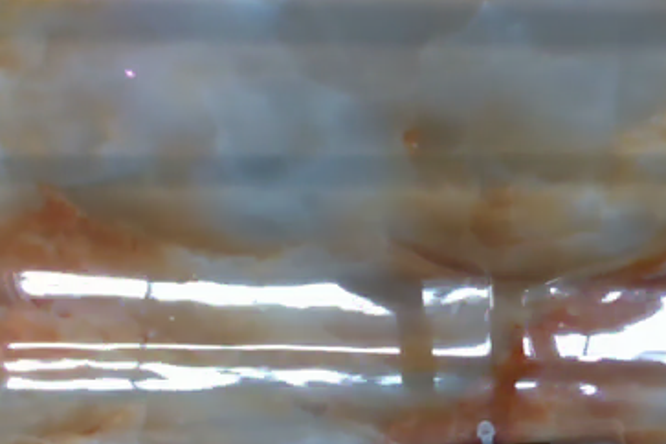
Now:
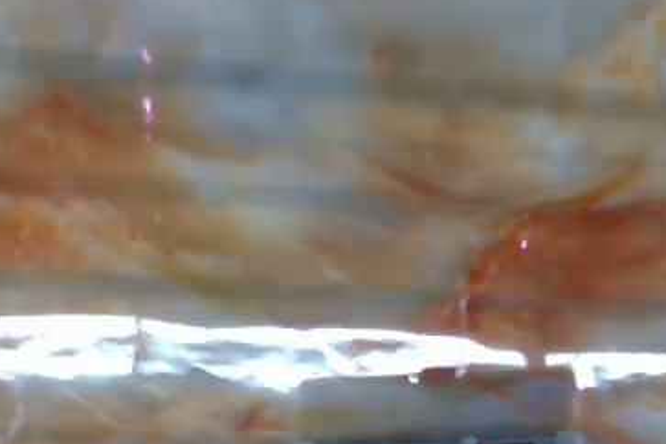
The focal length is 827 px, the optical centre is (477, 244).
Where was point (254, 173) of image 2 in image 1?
[275, 265]
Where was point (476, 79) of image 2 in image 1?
[518, 155]
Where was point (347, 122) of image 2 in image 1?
[377, 207]
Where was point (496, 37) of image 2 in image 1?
[541, 110]
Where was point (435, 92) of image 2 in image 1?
[474, 171]
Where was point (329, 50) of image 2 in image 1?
[354, 135]
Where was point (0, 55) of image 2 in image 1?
out of view
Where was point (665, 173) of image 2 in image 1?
out of view
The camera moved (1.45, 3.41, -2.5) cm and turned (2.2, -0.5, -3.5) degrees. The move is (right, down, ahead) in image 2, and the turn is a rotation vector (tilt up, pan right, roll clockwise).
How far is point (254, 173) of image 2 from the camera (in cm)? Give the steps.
Match in image 1: (275, 265)
Lens distortion: small
Without the rotation = (275, 265) rotated by (-2.2, 0.5, 3.5) degrees = (280, 285)
Parallax in y = 285 - 173 = 112 px
Pixels from centre = 285 - 244 = 41 px
Depth = (focal length * move down - pixels from centre * move ahead) / parallax = (827 * 3.41 - 41 * (-2.5)) / 112 = (2820.07 - (-102.5)) / 112 = 2922.57 / 112 = 26.1 cm
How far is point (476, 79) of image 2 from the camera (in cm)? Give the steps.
Match in image 1: (518, 155)
Lens distortion: small
Without the rotation = (518, 155) rotated by (-2.2, 0.5, 3.5) degrees = (529, 190)
Parallax in y = 190 - 79 = 111 px
Pixels from centre = 190 - 244 = -54 px
Depth = (focal length * move down - pixels from centre * move ahead) / parallax = (827 * 3.41 - (-54) * (-2.5)) / 111 = (2820.07 - 135) / 111 = 2685.07 / 111 = 24.2 cm
